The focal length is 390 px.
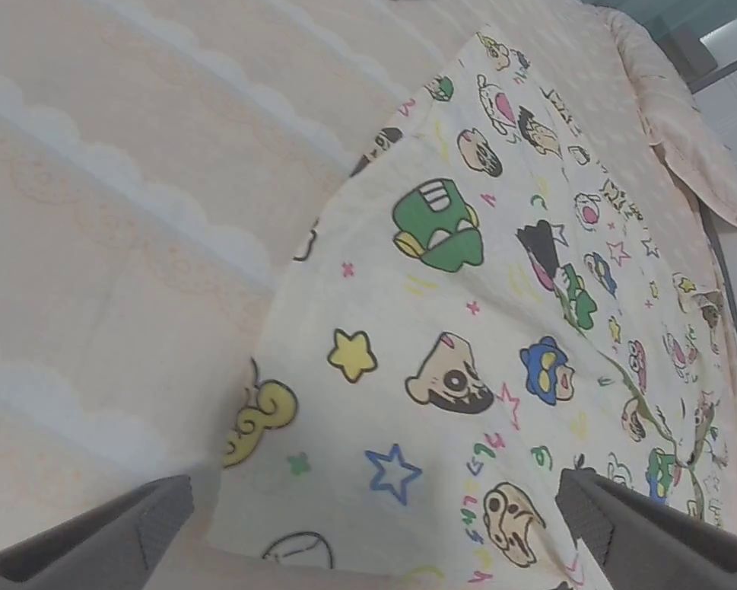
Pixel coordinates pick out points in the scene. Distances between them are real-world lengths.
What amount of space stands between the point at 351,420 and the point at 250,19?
20.5 centimetres

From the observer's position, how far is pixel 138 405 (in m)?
0.108

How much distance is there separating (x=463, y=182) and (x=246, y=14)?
0.511 feet

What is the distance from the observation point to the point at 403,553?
0.133 metres

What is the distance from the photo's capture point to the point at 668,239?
50.5 cm

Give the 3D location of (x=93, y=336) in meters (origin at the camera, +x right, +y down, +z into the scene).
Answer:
(-0.084, 0.013, 0.106)

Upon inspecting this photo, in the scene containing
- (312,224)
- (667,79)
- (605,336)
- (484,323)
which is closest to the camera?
(312,224)

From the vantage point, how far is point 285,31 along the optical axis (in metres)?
0.191

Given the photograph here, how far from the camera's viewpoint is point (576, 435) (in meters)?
0.218

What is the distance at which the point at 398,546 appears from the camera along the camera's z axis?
5.23 inches

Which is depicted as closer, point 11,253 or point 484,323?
point 11,253

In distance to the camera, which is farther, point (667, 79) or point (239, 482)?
point (667, 79)

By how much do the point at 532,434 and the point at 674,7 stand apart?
5.860 ft

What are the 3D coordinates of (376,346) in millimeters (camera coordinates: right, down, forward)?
(3, 21, 159)

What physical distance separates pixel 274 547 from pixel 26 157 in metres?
0.154

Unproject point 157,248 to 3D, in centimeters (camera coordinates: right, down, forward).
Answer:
(-7.2, -1.6, 12.5)

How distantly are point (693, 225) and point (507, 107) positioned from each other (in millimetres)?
697

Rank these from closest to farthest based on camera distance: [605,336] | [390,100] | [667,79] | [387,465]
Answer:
[387,465] → [390,100] → [605,336] → [667,79]

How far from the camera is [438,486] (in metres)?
0.154

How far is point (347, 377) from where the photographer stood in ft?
0.477

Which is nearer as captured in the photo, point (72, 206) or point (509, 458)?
point (72, 206)

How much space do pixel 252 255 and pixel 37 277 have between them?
74 mm

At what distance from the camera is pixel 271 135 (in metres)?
0.166
